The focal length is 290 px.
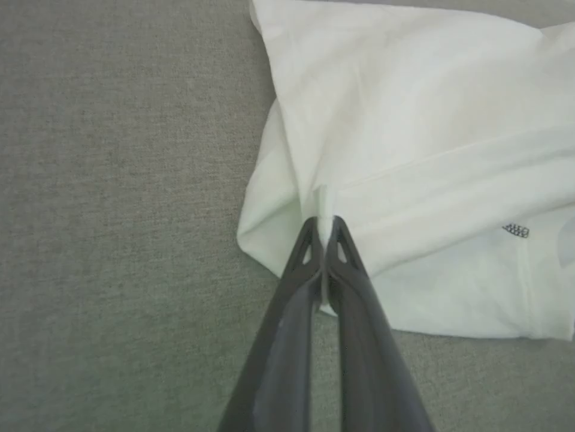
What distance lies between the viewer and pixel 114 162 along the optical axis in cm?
14.6

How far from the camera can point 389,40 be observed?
19.9 cm

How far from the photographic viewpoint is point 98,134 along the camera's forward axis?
151 mm

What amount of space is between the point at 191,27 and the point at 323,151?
12.8cm

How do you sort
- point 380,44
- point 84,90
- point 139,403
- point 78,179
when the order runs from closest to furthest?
1. point 139,403
2. point 78,179
3. point 84,90
4. point 380,44

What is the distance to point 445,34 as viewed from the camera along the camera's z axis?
0.21 meters

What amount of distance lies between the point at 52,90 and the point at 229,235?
124mm

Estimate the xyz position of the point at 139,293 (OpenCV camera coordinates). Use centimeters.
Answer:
(-6.1, 3.1, 12.6)

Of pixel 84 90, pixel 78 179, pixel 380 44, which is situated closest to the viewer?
pixel 78 179

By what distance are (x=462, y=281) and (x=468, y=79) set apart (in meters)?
0.15

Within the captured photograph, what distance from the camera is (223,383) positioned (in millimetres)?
120

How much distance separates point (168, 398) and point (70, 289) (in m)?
0.06

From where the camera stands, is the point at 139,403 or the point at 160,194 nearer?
the point at 139,403

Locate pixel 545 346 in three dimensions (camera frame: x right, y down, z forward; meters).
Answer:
(0.150, 0.077, 0.158)

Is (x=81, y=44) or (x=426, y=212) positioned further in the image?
(x=81, y=44)

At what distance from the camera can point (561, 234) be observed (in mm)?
184

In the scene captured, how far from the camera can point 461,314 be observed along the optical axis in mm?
156

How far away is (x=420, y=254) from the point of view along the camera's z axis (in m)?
0.15

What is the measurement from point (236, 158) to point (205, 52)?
8.1 cm

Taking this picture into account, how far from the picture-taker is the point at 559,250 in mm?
179

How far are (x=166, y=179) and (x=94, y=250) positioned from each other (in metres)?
0.04

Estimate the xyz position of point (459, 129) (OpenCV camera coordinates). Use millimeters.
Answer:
(108, -55, 177)
